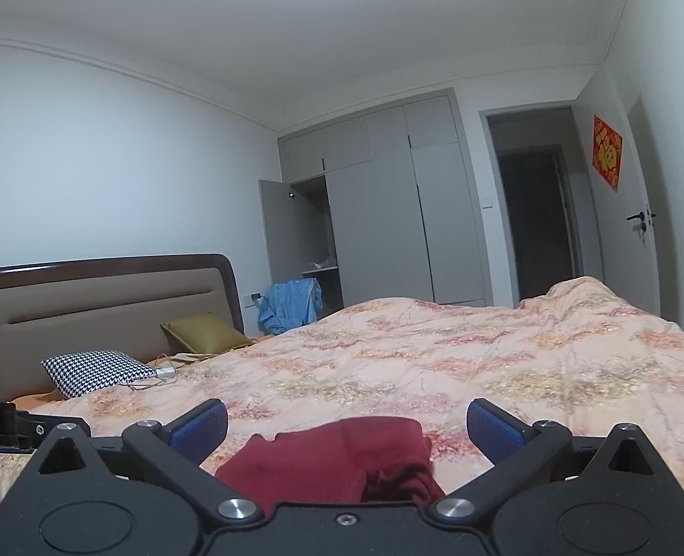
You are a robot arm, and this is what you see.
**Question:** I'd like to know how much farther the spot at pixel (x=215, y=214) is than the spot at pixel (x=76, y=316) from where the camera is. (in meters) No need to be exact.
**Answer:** The spot at pixel (x=215, y=214) sits 1.3 metres further back.

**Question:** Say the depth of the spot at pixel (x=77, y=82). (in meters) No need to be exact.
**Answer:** Maybe 1.7 metres.

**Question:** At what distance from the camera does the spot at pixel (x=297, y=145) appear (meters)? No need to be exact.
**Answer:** That's 3.6 metres.

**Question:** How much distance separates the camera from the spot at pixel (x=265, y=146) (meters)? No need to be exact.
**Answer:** The depth is 3.4 metres.

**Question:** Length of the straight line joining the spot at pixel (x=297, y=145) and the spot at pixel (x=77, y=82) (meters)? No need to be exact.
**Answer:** About 2.2 metres.

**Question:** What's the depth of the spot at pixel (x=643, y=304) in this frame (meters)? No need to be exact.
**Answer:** The camera is 1.8 metres from the spot at pixel (x=643, y=304).

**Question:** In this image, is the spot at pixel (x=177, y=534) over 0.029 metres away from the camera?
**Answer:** yes

